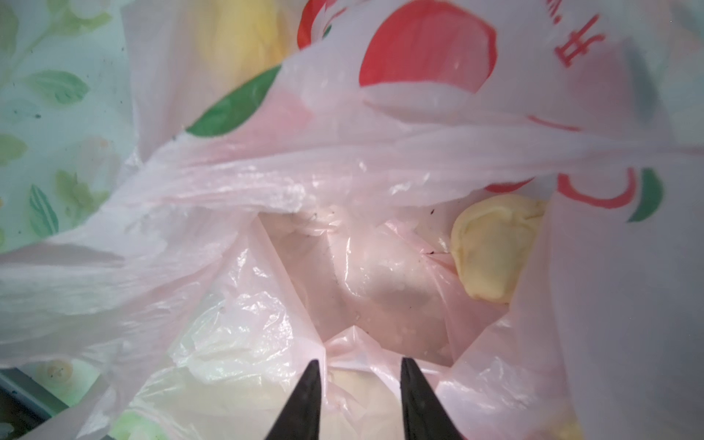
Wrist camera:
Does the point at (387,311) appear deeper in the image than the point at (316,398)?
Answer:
yes
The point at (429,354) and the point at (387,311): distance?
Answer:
4.7 cm
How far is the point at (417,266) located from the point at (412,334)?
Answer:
5.2 cm
